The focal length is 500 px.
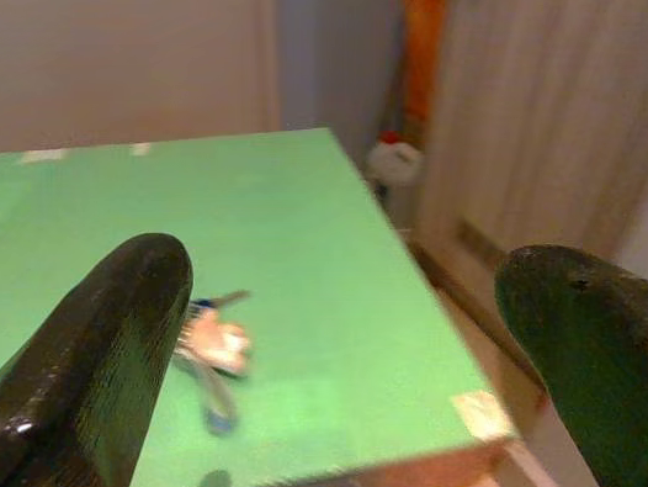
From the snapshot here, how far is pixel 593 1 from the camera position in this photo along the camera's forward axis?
0.627 m

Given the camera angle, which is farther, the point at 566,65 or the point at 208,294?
the point at 566,65

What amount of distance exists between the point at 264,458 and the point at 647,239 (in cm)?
45.1

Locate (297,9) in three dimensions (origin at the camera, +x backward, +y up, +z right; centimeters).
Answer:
(-98.5, 47.3, -5.4)

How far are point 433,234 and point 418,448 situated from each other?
2.578 ft

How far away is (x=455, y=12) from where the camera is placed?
84.2 centimetres

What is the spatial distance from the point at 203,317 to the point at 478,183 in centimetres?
68.1

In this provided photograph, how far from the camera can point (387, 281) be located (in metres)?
0.391

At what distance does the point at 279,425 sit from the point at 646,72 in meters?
0.596

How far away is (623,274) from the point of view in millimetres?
79

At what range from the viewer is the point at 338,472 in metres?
0.268

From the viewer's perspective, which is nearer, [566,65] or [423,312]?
[423,312]

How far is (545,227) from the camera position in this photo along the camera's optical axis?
79.2 cm

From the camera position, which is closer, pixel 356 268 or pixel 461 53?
pixel 356 268

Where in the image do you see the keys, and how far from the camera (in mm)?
[212,353], 304 mm

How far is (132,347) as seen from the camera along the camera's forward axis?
0.238 feet

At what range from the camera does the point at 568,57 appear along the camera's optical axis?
0.679 metres

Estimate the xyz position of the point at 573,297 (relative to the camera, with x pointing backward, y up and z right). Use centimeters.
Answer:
(-8.1, -0.9, 4.0)
